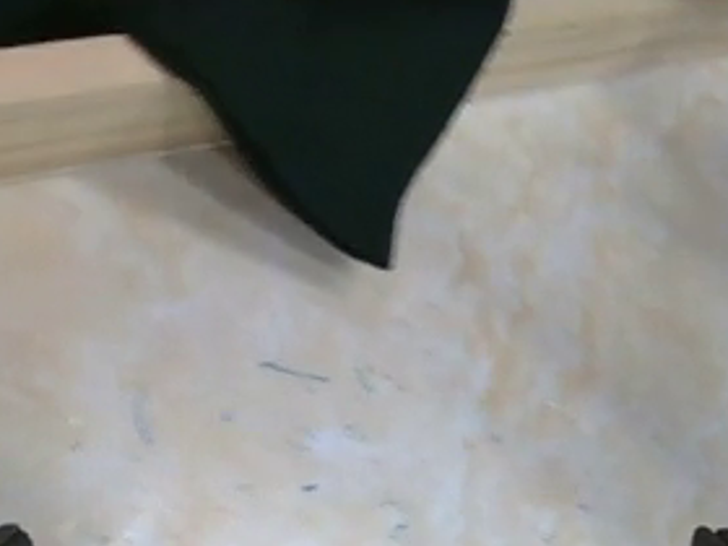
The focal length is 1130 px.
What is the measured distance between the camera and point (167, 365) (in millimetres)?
353

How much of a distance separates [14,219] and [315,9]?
0.370 feet

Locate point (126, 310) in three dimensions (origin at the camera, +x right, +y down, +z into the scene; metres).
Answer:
(-0.075, 0.012, 0.354)

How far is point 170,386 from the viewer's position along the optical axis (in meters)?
0.351

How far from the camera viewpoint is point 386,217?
0.381 metres

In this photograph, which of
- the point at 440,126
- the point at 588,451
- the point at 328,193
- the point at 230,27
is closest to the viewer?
the point at 230,27

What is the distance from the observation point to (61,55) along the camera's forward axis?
317mm

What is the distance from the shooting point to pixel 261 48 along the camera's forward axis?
34.1 centimetres

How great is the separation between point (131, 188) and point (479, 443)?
148 mm

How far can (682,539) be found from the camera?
42.0 centimetres

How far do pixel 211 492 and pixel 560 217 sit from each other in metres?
0.190

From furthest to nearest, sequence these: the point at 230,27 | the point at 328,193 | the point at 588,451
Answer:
the point at 588,451 → the point at 328,193 → the point at 230,27

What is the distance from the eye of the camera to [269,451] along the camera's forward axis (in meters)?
0.357

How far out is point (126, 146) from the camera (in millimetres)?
363

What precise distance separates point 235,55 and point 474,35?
0.316 ft

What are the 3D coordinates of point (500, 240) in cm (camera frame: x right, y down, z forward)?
(5.2, -1.1, 43.6)

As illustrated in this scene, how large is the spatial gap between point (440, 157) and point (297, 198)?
98 millimetres

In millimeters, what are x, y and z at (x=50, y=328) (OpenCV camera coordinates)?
(-95, 17, 340)

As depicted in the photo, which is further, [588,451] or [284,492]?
[588,451]

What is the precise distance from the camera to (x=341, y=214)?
0.367m

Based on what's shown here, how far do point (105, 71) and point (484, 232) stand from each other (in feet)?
0.549

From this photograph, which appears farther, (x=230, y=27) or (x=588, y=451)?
(x=588, y=451)
